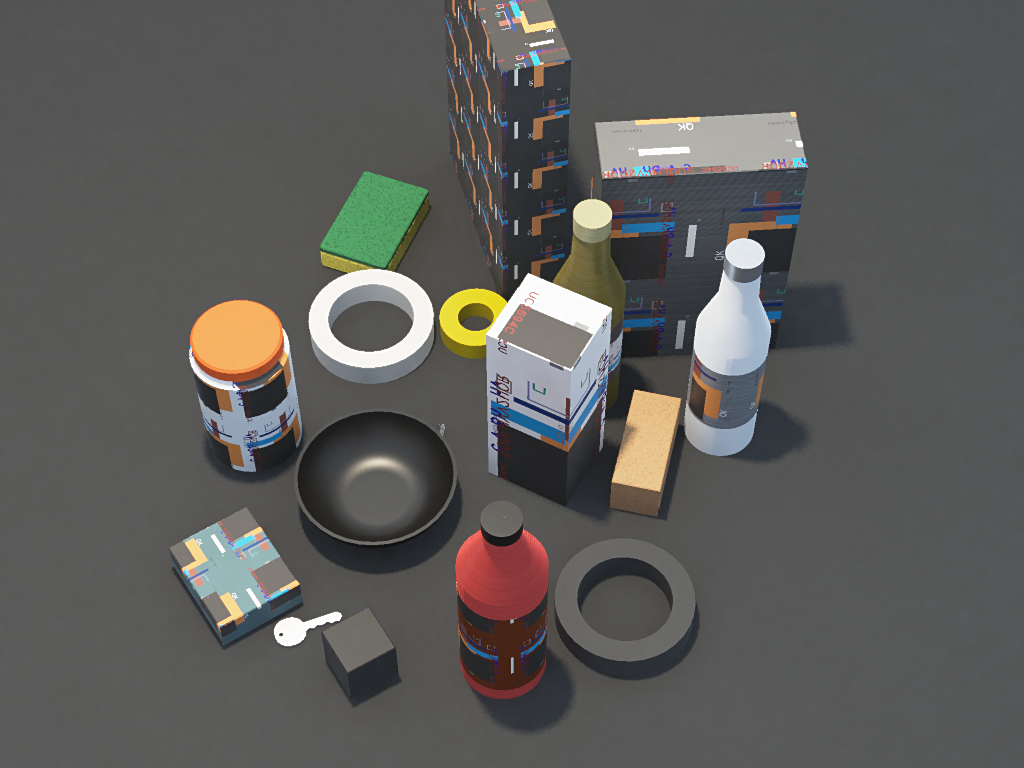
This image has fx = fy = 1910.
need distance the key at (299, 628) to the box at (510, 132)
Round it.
0.4m
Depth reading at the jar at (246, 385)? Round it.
1.5m
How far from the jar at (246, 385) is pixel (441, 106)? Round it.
0.5m
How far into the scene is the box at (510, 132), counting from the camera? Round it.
1.5m
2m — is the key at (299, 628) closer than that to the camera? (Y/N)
Y
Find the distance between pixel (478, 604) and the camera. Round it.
1.4m
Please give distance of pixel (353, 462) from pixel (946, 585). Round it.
0.5m
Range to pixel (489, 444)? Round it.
1.6m
